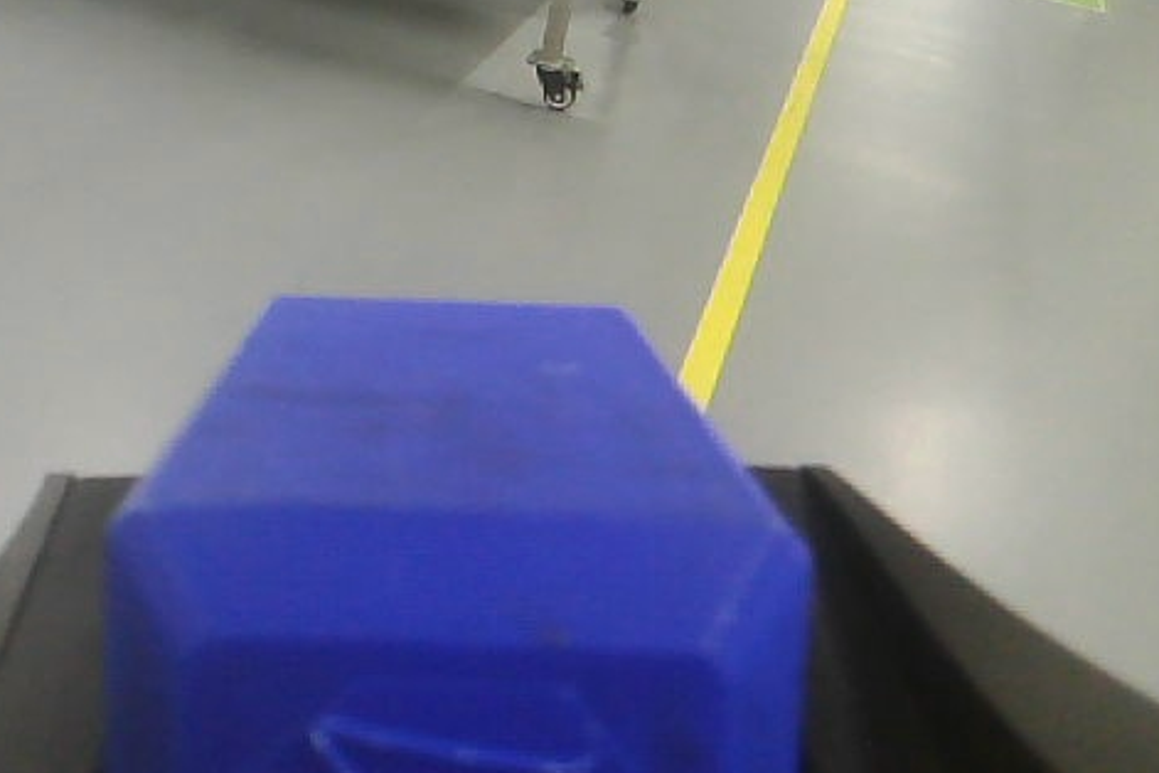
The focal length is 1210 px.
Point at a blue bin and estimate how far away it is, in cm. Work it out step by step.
Position in the image: (451, 582)
Edge pixels: (109, 576), (810, 576)
Apparent size = 810 − 109 = 701 px
Physical size ≈ 4.4 cm
Distance from the camera = focal length × physical size ÷ apparent size = 1210 × 4.4 ÷ 701 = 7.6 cm
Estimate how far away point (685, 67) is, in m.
2.76
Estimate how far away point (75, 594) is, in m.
0.10
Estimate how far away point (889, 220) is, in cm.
224.1
